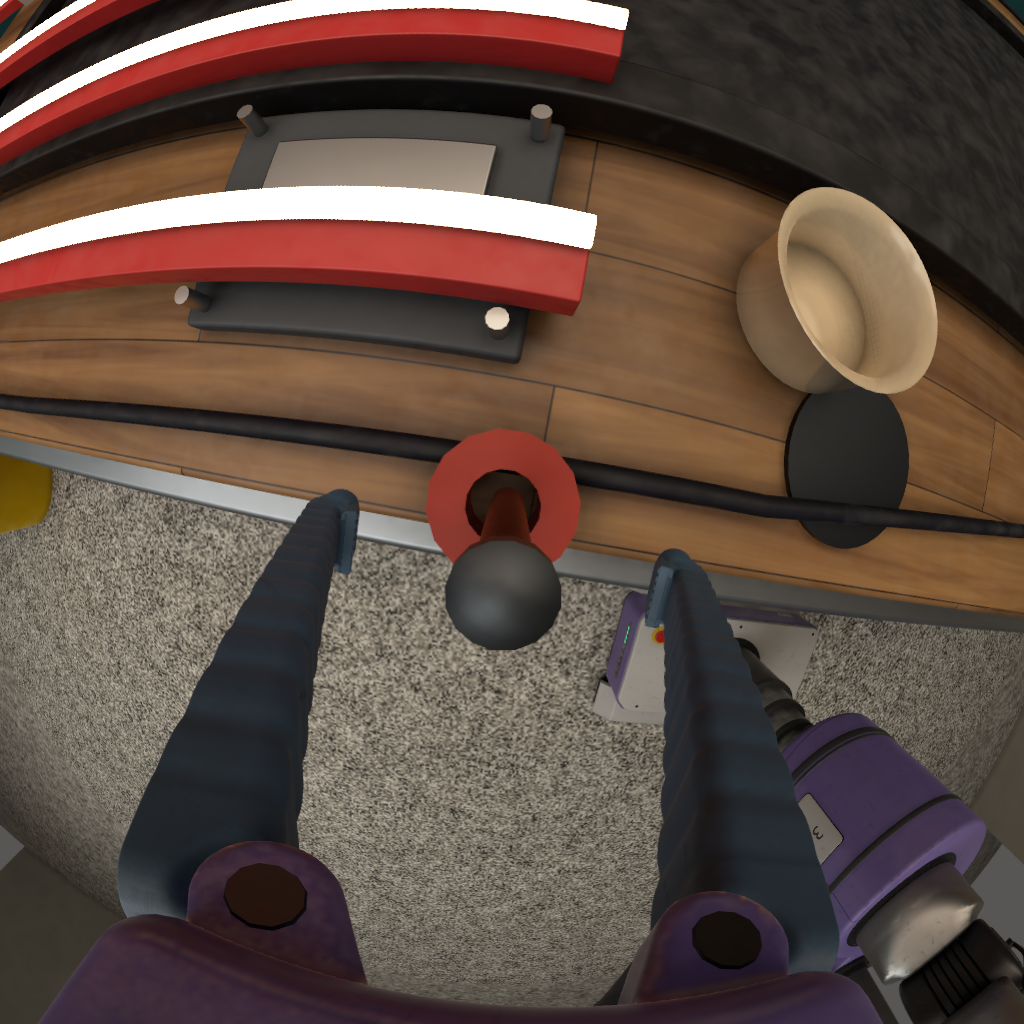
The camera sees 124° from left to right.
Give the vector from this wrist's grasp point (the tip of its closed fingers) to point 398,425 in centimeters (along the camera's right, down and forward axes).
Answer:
(-8.8, -9.8, 7.0)

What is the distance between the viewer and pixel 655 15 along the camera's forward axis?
27.8 centimetres

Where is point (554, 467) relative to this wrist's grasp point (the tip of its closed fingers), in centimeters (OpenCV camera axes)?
(3.4, -5.9, 2.7)

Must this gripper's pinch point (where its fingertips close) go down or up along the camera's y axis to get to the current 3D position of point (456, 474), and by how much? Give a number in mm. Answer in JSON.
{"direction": "up", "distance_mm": 54}

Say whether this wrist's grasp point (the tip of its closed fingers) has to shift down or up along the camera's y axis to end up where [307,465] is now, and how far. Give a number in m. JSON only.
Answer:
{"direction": "up", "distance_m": 0.067}

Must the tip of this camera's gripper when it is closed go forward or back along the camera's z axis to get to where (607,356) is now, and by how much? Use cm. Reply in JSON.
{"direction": "forward", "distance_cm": 6.2}

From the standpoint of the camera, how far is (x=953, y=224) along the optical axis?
0.899 ft

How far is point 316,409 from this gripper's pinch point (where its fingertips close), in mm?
208

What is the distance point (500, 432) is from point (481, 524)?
85 millimetres

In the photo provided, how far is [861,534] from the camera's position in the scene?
0.381 metres

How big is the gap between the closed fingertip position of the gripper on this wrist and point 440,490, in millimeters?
69

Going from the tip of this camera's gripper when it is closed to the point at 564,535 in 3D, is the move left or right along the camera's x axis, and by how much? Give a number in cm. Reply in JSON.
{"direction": "right", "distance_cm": 4.2}

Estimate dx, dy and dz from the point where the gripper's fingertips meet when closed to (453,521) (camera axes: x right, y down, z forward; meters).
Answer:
(-0.037, -0.021, 0.032)

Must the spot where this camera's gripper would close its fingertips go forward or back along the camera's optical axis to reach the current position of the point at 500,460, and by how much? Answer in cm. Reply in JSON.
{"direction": "forward", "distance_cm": 2.6}

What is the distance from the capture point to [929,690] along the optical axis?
1.433 metres

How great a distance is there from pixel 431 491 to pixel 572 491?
0.099 m

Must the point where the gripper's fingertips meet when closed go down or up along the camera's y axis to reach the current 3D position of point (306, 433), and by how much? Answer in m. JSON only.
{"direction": "up", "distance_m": 0.090}

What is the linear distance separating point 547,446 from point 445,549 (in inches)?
4.06

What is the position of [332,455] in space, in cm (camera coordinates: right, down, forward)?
(-15.0, -4.7, 37.6)

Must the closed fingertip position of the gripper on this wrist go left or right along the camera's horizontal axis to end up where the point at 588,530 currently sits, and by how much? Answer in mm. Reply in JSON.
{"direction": "right", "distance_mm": 67}
